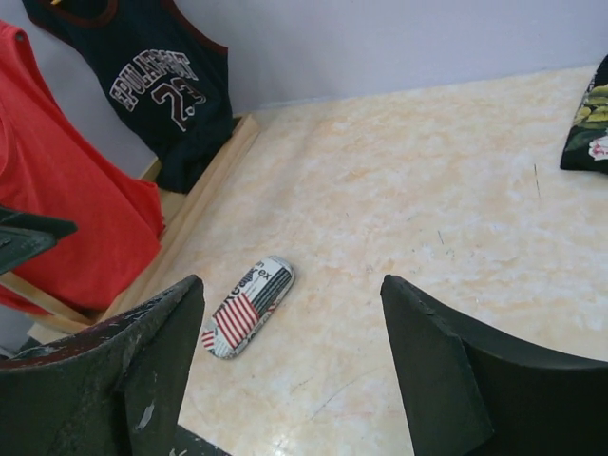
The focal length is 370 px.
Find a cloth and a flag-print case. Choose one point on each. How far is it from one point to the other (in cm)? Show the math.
Cloth: pixel (53, 175), depth ~ 51.7 cm
Flag-print case: pixel (256, 296), depth ~ 50.2 cm
Gap in the image plane ~ 33.3 cm
Depth gap = 51.7 - 50.2 = 1.5 cm
Distance = sqrt(gap in the image plane**2 + depth gap**2) = sqrt(33.3**2 + 1.5**2) = 33.3 cm
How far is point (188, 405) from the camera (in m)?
0.475
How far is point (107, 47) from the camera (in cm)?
73.6
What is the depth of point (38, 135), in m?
0.490
